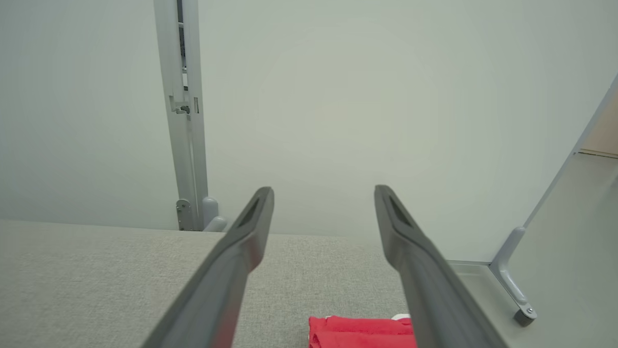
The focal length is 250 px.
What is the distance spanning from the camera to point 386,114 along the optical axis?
45.4 centimetres

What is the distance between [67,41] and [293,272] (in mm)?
504

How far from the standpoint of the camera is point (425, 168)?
0.50m

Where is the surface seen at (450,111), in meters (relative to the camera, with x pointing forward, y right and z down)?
(0.451, 0.258, -0.114)

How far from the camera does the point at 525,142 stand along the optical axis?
0.48m

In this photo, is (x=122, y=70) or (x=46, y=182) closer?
(x=122, y=70)

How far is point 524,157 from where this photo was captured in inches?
19.55

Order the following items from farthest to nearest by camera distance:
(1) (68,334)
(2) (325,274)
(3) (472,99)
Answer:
1. (3) (472,99)
2. (2) (325,274)
3. (1) (68,334)

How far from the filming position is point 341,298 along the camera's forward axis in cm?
31.0

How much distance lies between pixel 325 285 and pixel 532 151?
50.2cm

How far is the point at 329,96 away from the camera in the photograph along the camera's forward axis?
0.44 m

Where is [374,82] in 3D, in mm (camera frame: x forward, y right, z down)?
(429, 112, -156)

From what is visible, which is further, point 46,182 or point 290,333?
point 46,182

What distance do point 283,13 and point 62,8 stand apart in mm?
341

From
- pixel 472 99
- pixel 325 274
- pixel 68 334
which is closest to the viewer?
pixel 68 334

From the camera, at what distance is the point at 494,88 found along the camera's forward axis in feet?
1.43

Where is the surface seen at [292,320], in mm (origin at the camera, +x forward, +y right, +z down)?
(277, -18, 162)

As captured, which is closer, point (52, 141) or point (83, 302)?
point (83, 302)

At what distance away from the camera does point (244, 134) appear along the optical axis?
0.47 meters

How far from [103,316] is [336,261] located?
0.902ft

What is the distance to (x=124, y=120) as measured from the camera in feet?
1.50

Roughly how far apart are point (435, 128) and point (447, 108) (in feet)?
0.13

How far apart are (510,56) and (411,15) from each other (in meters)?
0.20
